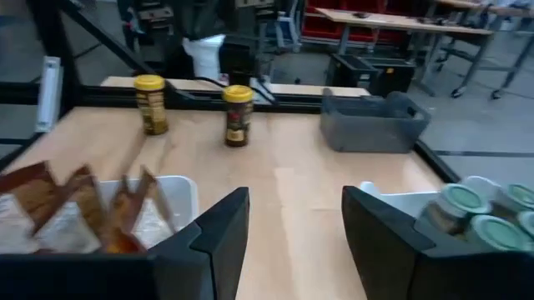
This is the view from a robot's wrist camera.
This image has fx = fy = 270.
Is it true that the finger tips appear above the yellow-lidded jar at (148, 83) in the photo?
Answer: No.
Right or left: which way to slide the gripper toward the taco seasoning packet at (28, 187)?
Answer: Left for the taco seasoning packet at (28, 187).
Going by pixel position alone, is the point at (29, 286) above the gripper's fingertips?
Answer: No.
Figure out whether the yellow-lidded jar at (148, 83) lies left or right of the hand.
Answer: It's left for the yellow-lidded jar at (148, 83).
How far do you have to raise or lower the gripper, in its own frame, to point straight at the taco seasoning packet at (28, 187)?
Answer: The gripper should go 2.4 inches down.
